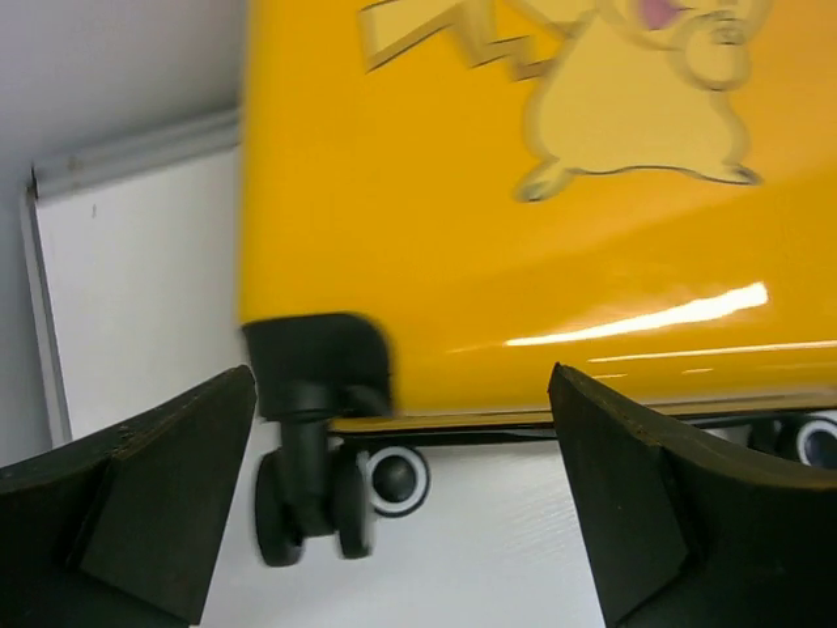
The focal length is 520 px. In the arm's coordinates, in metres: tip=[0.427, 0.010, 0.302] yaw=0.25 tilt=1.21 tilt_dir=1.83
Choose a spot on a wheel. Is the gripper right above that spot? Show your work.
Wheel: at (307, 504)
Going straight down, the gripper lands at: (408, 414)
Gap right in the picture ~ -0.042 m
Gap up in the picture ~ -0.036 m
Picture right, in the arm's axes = (cos(yaw), sin(yaw)) = (cos(0.25), sin(0.25)) = (0.969, 0.247)
Picture up, in the arm's axes = (-sin(yaw), cos(yaw)) = (-0.247, 0.969)
Move = gap right * picture right + gap up * picture up = -0.042 * (0.969, 0.247) + (-0.036) * (-0.247, 0.969) = (-0.032, -0.045) m
Goal = tip + move = (0.427, 0.010) + (-0.032, -0.045) = (0.395, -0.035) m
Length of the move = sqrt((-0.032)**2 + (-0.045)**2) = 0.055 m
Lined up (within 0.02 m)? 0.055 >= 0.02, so no
